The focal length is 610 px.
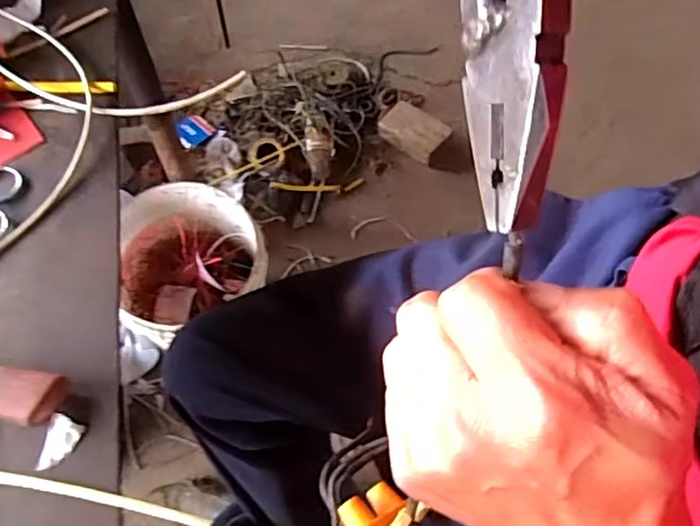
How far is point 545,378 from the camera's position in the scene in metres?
0.181

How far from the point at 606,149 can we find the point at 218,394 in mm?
1040

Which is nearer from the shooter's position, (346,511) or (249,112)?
(346,511)

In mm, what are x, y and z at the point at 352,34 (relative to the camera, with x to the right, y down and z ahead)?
(1, -506, 1382)

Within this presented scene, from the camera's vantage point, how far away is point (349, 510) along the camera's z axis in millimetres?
309

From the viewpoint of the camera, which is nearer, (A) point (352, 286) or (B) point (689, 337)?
(B) point (689, 337)

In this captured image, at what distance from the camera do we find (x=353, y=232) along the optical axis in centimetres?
114.8

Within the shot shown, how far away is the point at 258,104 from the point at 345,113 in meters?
0.189

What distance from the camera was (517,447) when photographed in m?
0.184

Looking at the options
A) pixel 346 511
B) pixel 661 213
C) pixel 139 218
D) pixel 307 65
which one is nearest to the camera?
pixel 346 511

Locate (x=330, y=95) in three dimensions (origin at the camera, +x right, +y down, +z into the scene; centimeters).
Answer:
(-4.1, -33.2, 123.1)

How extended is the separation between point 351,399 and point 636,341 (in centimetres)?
30.7

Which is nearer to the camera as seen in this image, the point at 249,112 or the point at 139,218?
the point at 139,218

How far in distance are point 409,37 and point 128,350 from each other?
891 mm

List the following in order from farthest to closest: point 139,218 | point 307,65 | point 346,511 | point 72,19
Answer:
point 307,65 → point 139,218 → point 72,19 → point 346,511

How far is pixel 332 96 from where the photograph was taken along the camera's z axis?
1.232 m

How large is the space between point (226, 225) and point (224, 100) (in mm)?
400

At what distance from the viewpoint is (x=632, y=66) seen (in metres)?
1.315

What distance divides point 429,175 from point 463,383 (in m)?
1.025

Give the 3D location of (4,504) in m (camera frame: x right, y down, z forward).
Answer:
(-0.189, 0.132, 0.311)

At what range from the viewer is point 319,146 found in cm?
117.5

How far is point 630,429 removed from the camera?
0.183 metres

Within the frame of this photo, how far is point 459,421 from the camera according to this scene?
19.4 centimetres
